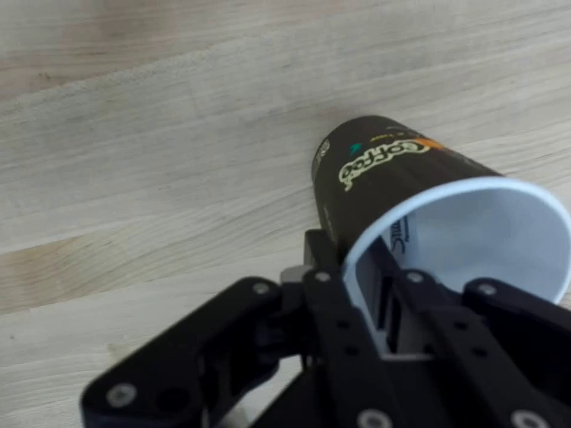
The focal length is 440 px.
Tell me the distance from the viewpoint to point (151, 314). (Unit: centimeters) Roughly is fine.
I'd say 29 cm.
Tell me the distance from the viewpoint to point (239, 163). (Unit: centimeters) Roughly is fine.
I'd say 25 cm.
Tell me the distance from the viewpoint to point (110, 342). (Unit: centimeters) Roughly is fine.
I'd say 30 cm.
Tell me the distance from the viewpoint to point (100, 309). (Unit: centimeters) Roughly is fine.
I'd say 29 cm.
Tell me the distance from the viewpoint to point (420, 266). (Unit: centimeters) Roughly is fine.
I'd say 22 cm.
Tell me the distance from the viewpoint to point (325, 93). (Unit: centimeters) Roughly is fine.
I'd say 23 cm.
